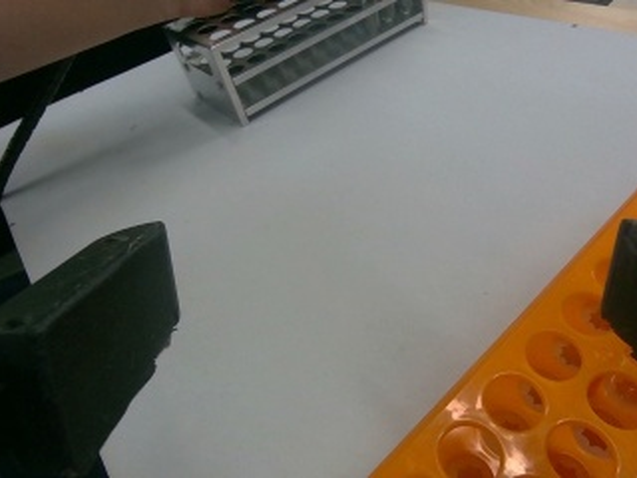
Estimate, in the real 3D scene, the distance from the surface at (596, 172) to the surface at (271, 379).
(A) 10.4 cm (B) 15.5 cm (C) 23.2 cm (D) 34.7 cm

C

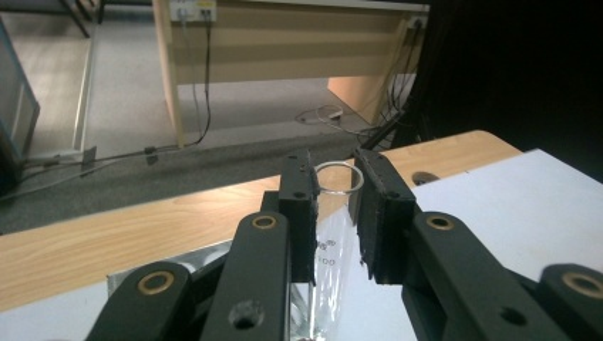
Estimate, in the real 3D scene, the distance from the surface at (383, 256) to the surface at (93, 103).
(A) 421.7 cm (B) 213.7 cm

B

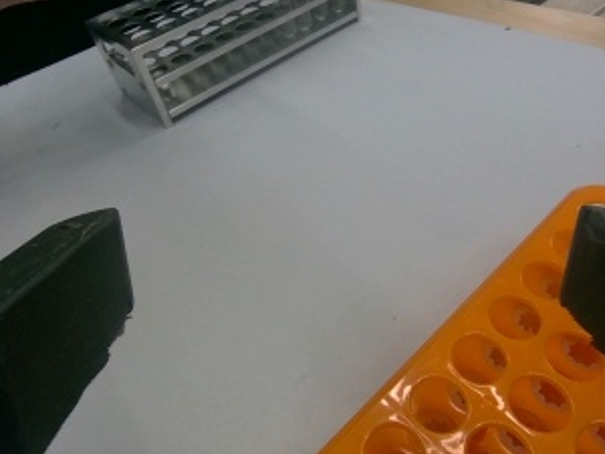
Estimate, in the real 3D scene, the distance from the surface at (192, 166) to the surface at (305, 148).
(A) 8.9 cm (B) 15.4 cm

A

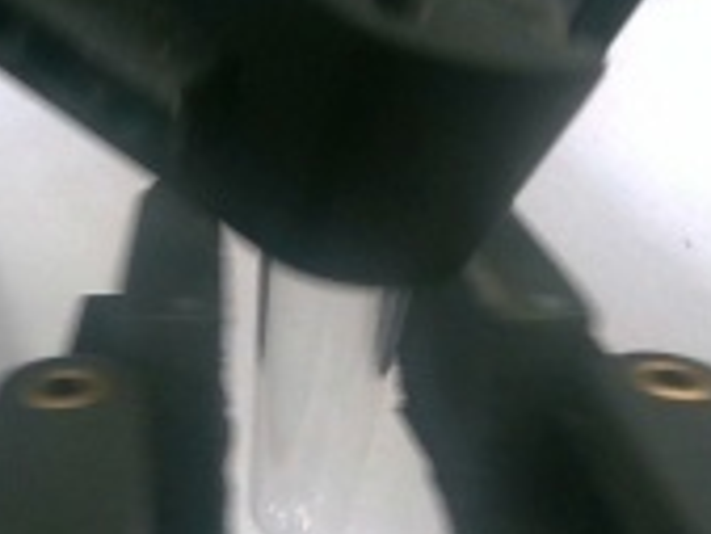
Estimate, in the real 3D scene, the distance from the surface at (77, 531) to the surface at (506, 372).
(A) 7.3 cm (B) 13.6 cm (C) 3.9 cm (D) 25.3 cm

C

